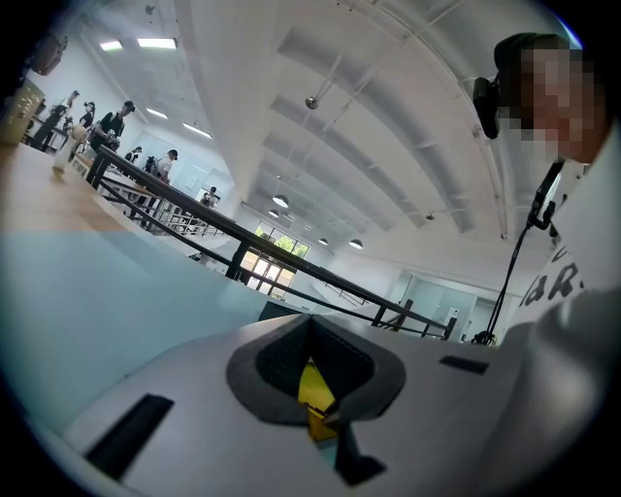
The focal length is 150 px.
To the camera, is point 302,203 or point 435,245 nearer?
point 435,245

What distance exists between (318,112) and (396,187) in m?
2.65

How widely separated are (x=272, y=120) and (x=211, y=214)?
11.879ft

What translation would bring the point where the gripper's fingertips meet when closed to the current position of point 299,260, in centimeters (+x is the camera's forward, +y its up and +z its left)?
(84.8, -3.7, 7.9)

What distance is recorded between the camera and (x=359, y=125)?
226.6cm

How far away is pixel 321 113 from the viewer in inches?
92.38

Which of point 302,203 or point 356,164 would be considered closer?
point 356,164

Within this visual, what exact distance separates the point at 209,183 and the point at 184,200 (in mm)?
4605

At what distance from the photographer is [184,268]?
495 mm

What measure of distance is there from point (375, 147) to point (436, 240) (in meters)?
3.38

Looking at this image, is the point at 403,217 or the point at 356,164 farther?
the point at 403,217

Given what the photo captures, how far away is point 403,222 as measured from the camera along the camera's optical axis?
4433 millimetres

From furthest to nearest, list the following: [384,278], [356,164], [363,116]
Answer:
[384,278] → [356,164] → [363,116]

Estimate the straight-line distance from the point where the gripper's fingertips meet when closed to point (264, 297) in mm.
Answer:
684

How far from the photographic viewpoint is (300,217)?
6153 millimetres

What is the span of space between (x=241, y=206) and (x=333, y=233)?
4.12 meters

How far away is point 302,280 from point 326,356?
6.37 m

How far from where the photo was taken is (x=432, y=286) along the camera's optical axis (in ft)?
13.78

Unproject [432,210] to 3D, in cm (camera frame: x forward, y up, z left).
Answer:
(322.3, 99.5, -330.1)

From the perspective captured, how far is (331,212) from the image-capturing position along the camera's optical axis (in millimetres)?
5459

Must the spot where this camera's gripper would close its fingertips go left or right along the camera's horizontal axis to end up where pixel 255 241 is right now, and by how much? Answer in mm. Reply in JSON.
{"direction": "left", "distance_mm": 333}

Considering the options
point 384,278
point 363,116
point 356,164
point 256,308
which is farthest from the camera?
point 384,278

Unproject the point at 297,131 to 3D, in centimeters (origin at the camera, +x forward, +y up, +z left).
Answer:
(300.0, 279.7, 30.5)

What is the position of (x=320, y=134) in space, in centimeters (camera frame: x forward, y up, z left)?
(279.4, 251.5, -23.8)

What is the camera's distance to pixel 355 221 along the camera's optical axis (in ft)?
18.62

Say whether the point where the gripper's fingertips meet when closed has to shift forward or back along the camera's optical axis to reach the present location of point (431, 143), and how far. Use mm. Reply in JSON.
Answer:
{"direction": "forward", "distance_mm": 1621}

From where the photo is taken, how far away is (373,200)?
4216 millimetres
